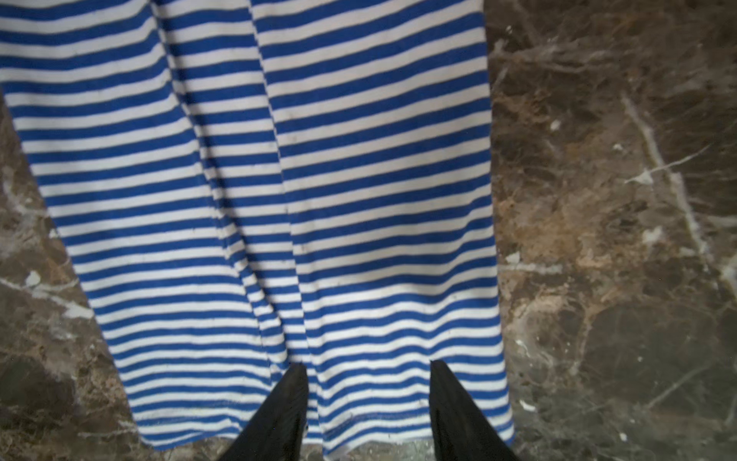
Prompt: How far to the side of the end effector does the cloth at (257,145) lie, in m?
Response: 0.054 meters left, roughly.

Prompt: According to the camera on the gripper, do we move up or down to point at the cloth?
Response: The answer is up.

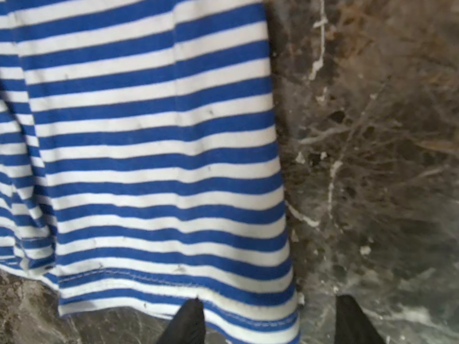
Prompt: How far to the side of the end effector does the cloth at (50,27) lie, in m?
Response: 0.079 meters left, roughly.

Prompt: According to the camera on the gripper, do we move up or down to point at the cloth?
Response: The answer is up.

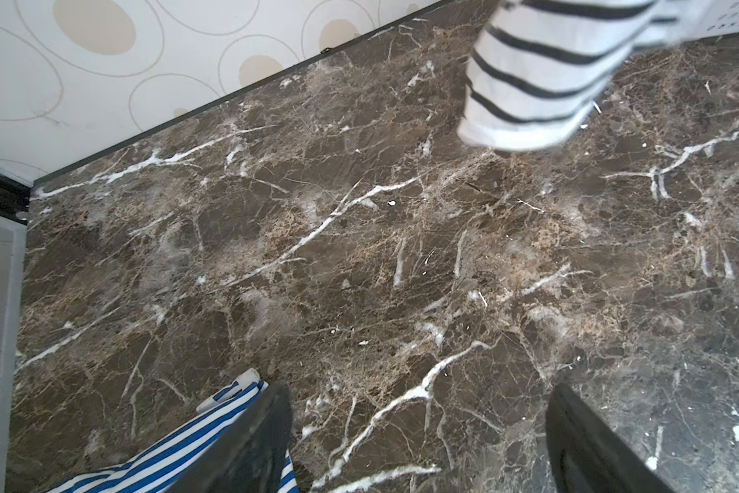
Prompt: How far to the side of the end effector does the cloth at (130,484) lie, in m?
Response: 0.189 meters left, roughly.

Prompt: According to the camera on the gripper, do we move up or down to point at the cloth at (130,484)?
Response: The answer is down.

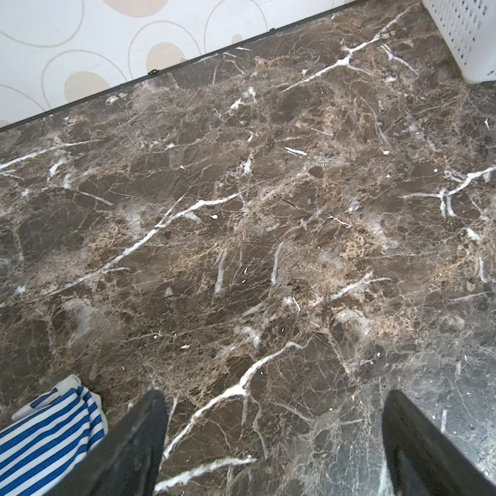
Prompt: How far to the side of the end effector does the cloth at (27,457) lie, in m?
Response: 0.170 meters left, roughly.

Prompt: According to the camera on the gripper, do we move up or down to point at the cloth?
Response: The answer is down.

